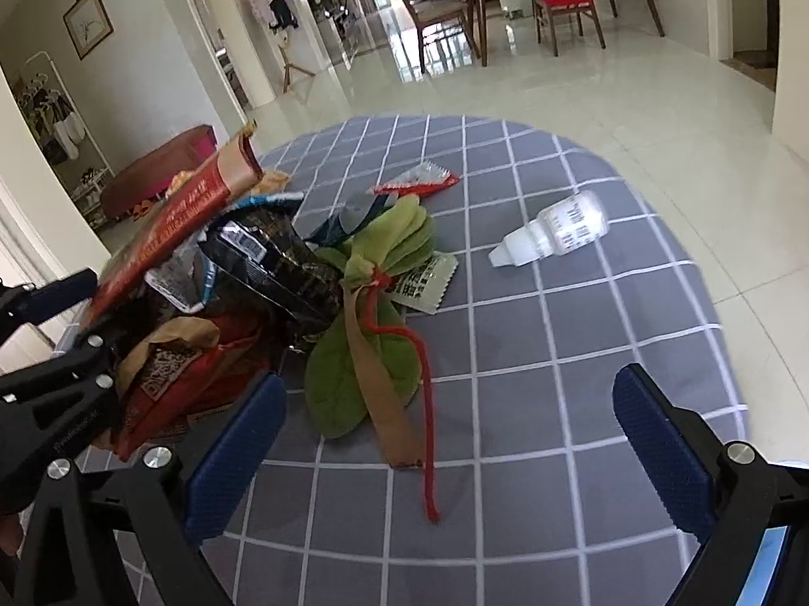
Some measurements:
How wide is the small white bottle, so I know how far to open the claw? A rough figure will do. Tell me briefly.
The small white bottle is roughly 2 cm across.
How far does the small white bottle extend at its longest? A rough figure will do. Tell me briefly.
Lengthwise, the small white bottle comes in at around 6 cm.
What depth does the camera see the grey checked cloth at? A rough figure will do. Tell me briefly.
The z-distance from the camera to the grey checked cloth is 10 cm.
